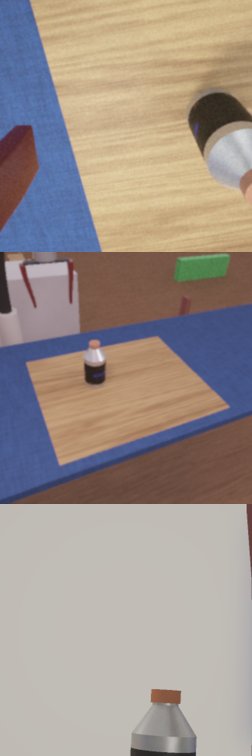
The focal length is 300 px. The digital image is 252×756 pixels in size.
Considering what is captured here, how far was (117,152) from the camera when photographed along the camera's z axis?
1.271ft

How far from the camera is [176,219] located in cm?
44.3

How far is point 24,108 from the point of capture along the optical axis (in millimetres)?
357

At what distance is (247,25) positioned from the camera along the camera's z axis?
1.023 ft

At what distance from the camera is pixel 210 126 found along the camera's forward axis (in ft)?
0.941

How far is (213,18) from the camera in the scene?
30.8 centimetres

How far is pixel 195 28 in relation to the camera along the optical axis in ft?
1.026

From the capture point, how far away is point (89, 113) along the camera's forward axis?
360mm

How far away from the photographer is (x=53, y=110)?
0.359m
